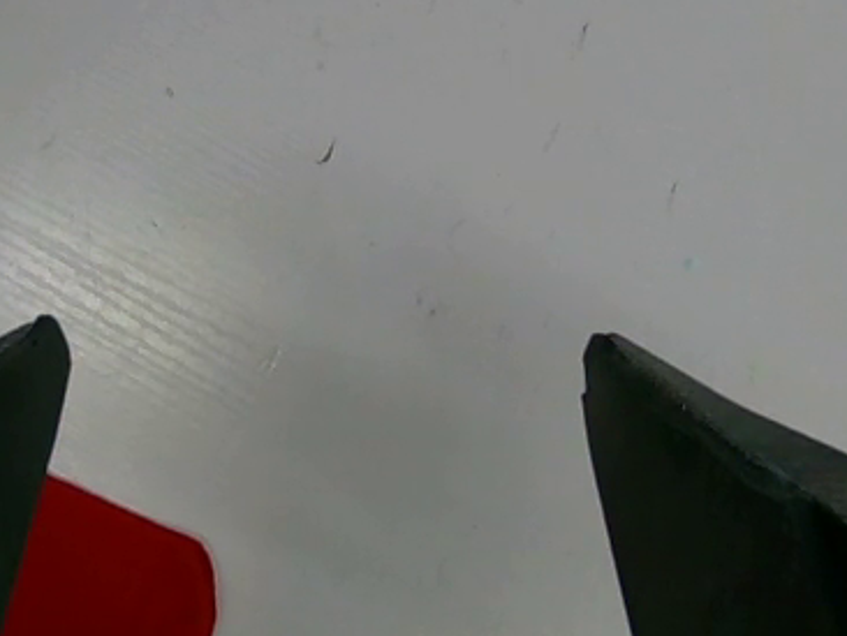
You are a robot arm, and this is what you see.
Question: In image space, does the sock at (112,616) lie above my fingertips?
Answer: Nope

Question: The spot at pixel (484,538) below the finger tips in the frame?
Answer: Yep

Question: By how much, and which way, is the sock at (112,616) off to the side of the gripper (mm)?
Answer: left by 81

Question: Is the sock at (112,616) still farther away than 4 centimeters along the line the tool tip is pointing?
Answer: Nope

